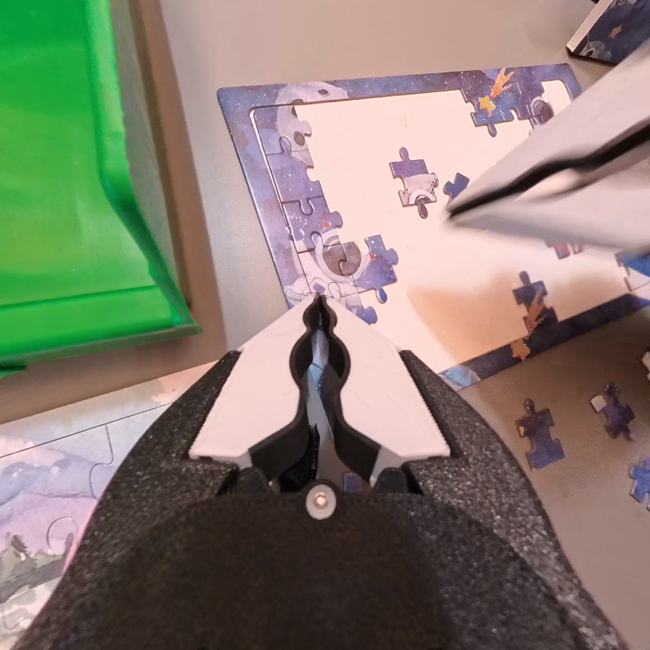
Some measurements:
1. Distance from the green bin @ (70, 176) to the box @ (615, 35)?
16.5 inches.
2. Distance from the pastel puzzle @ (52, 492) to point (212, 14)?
10.7 inches.
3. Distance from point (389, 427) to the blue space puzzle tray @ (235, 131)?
7.1 inches.
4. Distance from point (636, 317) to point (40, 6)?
16.8 inches.
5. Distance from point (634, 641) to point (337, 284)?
11.2 inches.
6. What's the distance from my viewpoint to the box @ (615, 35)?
9.1 inches.
